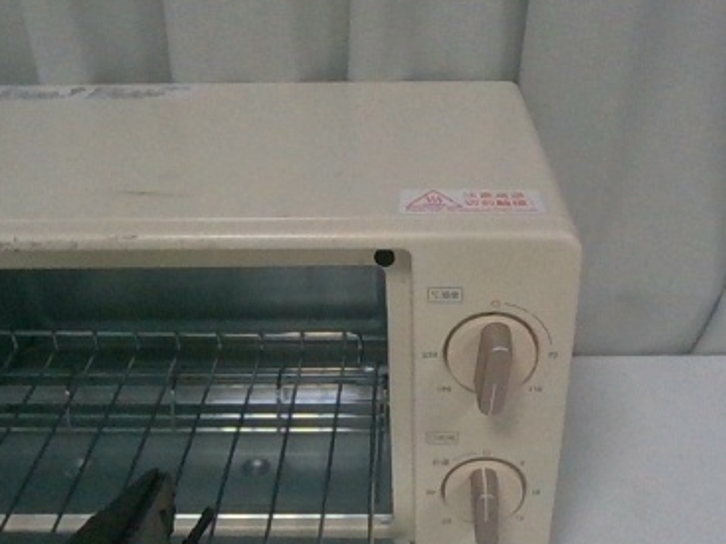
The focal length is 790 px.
Determine the left-right offset of the oven from the fingertips.
left by 12.2 cm
How far ahead of the fingertips, in the direction they point, is the oven?
34.0 cm
